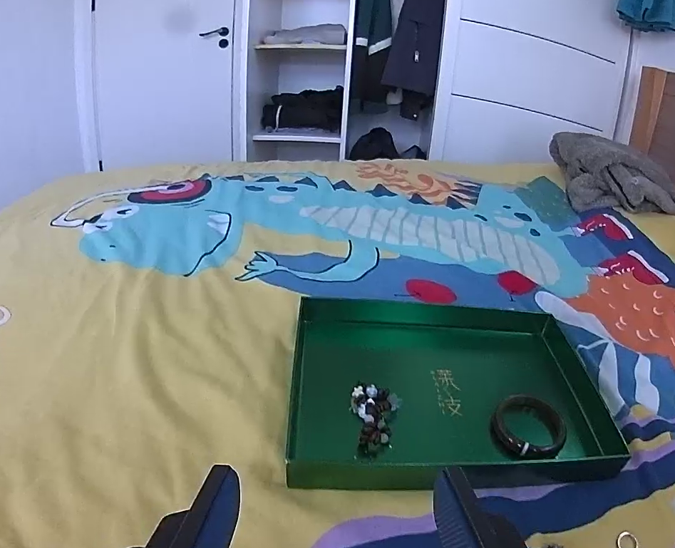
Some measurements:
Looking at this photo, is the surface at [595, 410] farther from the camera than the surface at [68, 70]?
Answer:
No.
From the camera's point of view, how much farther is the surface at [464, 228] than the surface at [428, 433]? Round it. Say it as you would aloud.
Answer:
Forty-two centimetres.
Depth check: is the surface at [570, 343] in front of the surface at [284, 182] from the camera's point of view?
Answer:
Yes.
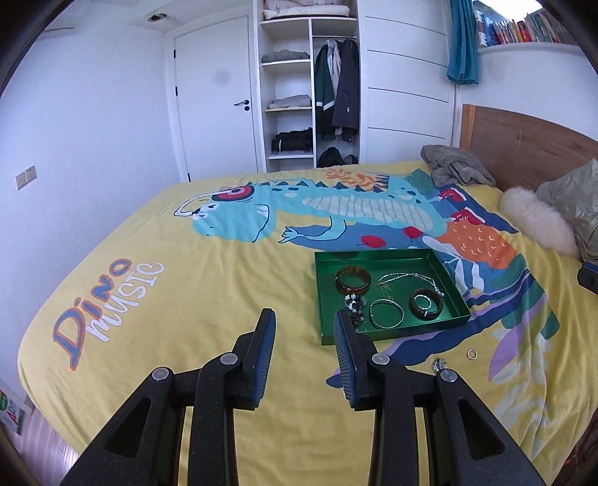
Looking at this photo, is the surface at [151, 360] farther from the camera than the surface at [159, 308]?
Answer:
No.
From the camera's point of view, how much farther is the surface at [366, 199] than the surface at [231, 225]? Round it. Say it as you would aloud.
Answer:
Thirteen centimetres.
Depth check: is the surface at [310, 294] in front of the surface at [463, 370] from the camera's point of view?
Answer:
No.
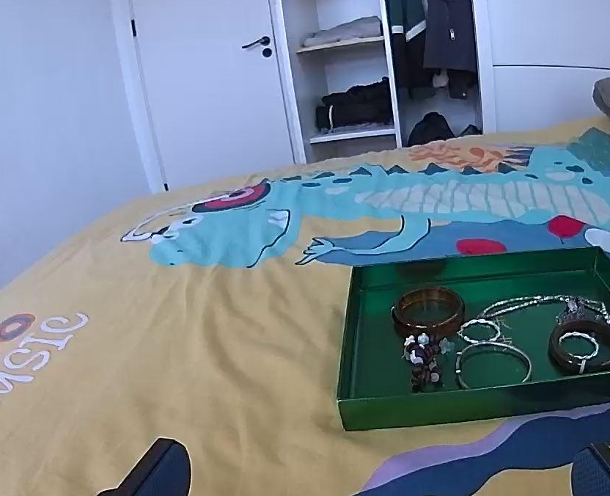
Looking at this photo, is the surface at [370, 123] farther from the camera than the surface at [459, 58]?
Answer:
Yes.
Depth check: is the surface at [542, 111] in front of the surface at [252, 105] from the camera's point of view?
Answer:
Yes.
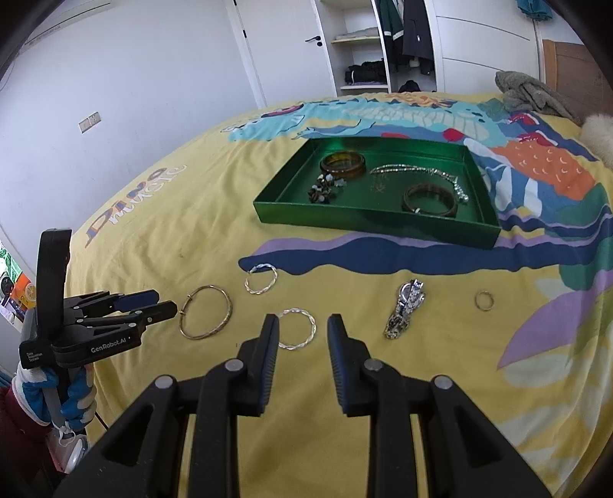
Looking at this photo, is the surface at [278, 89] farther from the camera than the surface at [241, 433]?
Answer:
Yes.
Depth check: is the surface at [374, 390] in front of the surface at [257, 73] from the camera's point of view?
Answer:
Yes.
